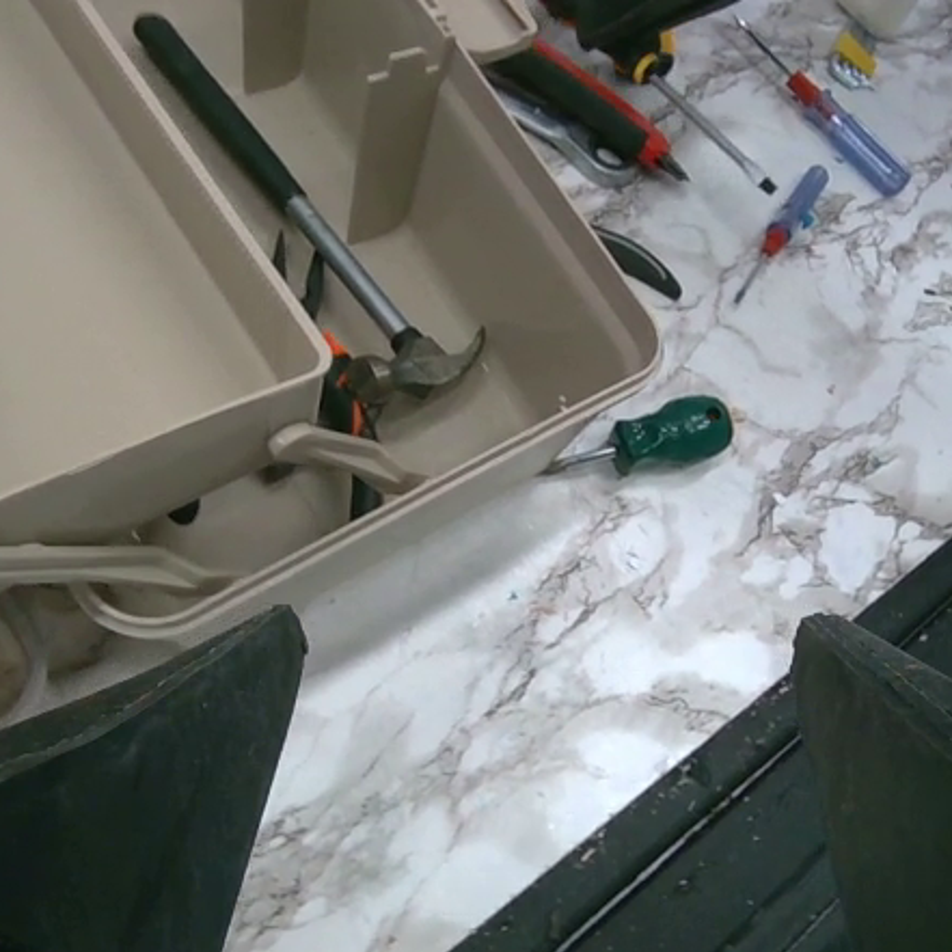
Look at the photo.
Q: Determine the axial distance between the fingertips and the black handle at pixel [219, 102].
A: about 33.0 cm
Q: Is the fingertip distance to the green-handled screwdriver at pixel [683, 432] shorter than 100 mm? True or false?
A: false
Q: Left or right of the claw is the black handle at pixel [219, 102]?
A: left
